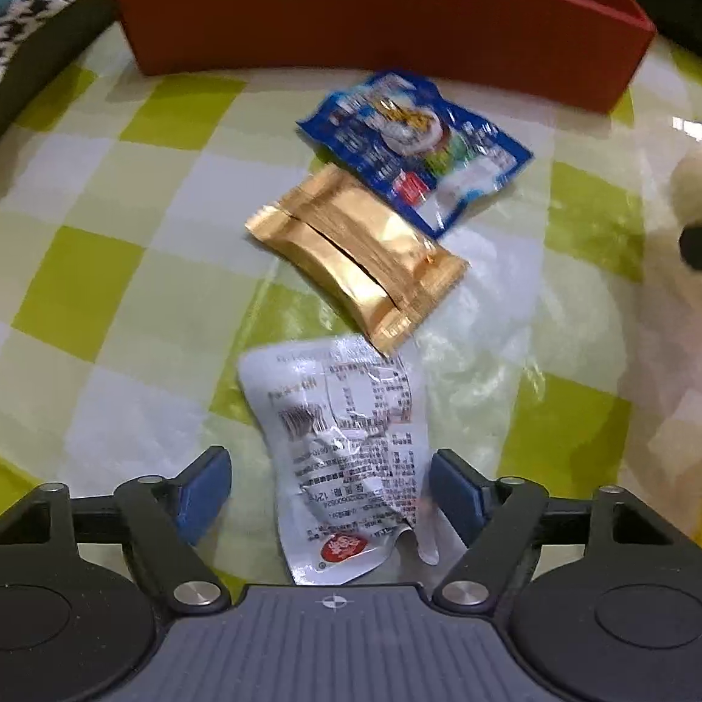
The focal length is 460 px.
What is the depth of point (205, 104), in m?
0.206
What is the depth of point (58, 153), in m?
0.200
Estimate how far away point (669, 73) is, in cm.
22.1
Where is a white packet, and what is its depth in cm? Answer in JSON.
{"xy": [344, 461], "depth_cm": 15.3}
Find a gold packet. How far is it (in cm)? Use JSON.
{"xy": [357, 254], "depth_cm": 17.0}
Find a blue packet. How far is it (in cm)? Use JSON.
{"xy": [414, 144], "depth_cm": 17.8}
